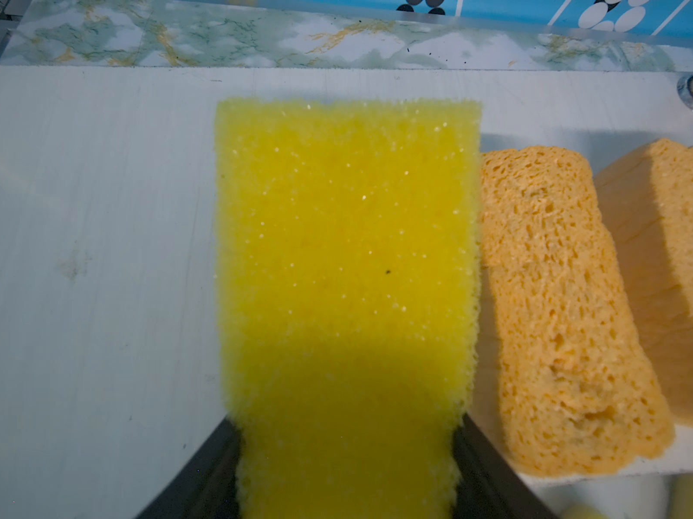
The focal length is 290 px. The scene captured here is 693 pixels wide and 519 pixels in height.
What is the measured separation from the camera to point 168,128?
15.0cm

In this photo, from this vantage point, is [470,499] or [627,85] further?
[627,85]

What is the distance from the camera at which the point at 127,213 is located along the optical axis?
13.7cm

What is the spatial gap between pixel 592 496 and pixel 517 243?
17.0 centimetres

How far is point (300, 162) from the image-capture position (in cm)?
6.8

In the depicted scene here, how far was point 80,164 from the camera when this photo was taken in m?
0.14

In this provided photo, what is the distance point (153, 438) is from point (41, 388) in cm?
4.9

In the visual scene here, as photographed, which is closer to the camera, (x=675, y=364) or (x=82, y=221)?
(x=675, y=364)

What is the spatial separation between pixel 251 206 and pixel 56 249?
4.95 inches

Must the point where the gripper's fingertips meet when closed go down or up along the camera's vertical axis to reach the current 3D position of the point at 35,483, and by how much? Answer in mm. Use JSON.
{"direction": "down", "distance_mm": 30}

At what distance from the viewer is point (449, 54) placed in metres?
0.26

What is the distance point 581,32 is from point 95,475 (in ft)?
1.65

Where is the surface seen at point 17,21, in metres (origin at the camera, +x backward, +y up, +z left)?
(-0.252, 0.202, 0.301)

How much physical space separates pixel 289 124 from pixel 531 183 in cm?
10.2

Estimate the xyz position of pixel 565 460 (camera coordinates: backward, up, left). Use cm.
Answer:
(-9.2, -5.7, -6.6)

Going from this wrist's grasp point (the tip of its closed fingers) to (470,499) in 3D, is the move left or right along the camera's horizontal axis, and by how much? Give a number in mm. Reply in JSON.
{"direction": "right", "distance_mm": 32}

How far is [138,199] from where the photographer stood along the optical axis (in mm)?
139

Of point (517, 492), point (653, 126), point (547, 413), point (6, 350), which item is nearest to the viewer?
point (517, 492)

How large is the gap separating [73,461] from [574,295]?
191 mm

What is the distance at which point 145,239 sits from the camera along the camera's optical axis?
0.14 metres

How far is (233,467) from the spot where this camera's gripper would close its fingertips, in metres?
0.03

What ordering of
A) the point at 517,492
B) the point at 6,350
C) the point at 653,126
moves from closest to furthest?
the point at 517,492
the point at 6,350
the point at 653,126

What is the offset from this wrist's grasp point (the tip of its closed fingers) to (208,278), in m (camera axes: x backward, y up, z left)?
(-0.035, 0.037, 0.061)

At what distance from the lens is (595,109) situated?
0.558ft

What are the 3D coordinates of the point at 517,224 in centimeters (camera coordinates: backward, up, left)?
(-11.2, 1.3, -6.6)

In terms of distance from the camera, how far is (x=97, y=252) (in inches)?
5.18

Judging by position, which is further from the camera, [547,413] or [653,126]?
[653,126]
